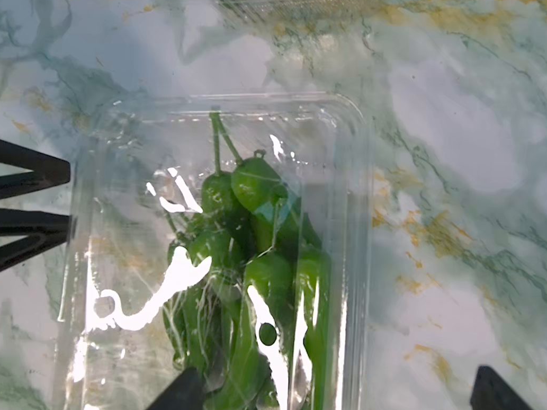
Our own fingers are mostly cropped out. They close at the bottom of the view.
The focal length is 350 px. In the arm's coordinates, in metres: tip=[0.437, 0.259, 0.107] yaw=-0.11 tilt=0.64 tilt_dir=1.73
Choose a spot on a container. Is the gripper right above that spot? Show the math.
Container: at (146, 159)
Spot straight below the gripper: (362, 317)
Gap right in the image ≈ -0.137 m
Gap up in the image ≈ 0.084 m
Image right, in the arm's axes = (cos(yaw), sin(yaw)) = (cos(-0.11), sin(-0.11)) = (0.994, -0.110)
Image up, in the arm's axes = (-sin(yaw), cos(yaw)) = (0.110, 0.994)
Move = gap right · image right + gap up · image up = -0.137 · (0.994, -0.110) + 0.084 · (0.110, 0.994) = (-0.127, 0.099) m
Goal = tip + move = (0.437, 0.259) + (-0.127, 0.099) = (0.310, 0.358) m
Distance to move = √((-0.127)² + 0.099²) = 0.161 m
Lined up (within 0.02 m)? 0.161 ≥ 0.02, so no
